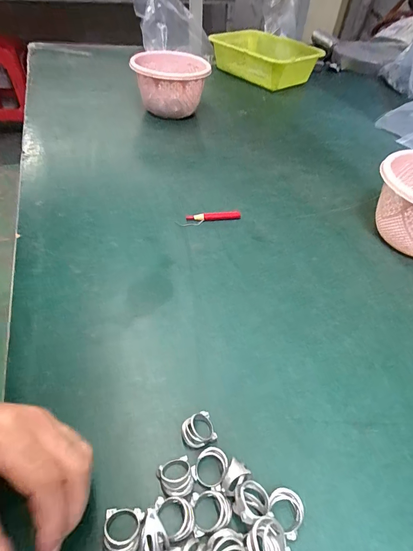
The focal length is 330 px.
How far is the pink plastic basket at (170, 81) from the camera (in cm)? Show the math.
Edges: (129, 67), (211, 67)
Real span ≈ 16.1 cm
Span in pixels = 211 − 129 = 82 px
Distance = focal length × real span ÷ span in pixels = 330 × 16.1 ÷ 82 = 64.8 cm
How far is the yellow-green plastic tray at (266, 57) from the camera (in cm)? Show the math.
Edges: (208, 38), (313, 68)
Real span ≈ 28.9 cm
Span in pixels = √((313 − 208)² + (68 − 38)²) = 109 px
Distance = focal length × real span ÷ span in pixels = 330 × 28.9 ÷ 109 = 87.5 cm
